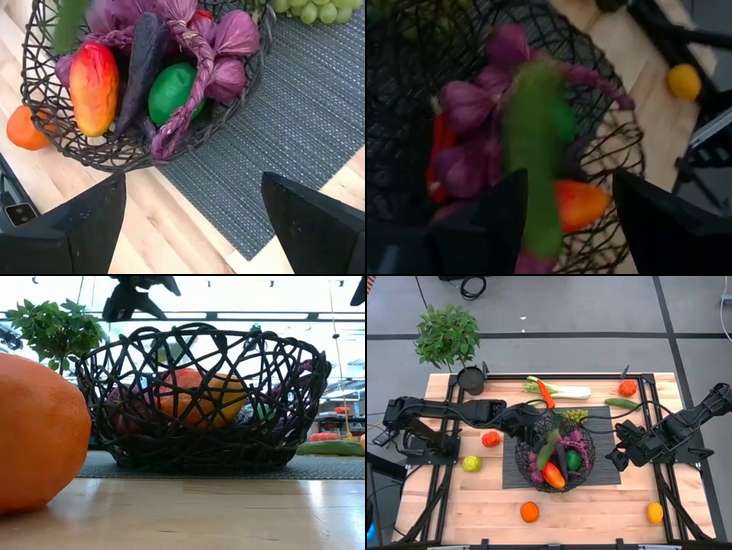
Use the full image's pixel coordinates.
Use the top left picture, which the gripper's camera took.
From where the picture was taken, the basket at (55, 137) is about 28.8 centimeters away.
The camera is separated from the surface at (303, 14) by 29.1 centimeters.
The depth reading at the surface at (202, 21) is 28.3 centimeters.
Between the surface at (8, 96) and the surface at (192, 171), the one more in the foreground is the surface at (192, 171).
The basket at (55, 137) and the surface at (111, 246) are 24.2 centimeters apart.
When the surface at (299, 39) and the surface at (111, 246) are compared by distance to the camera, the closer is the surface at (111, 246).
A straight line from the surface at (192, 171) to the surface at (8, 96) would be 40.2 centimeters long.
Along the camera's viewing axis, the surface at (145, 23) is 26.4 centimeters out.
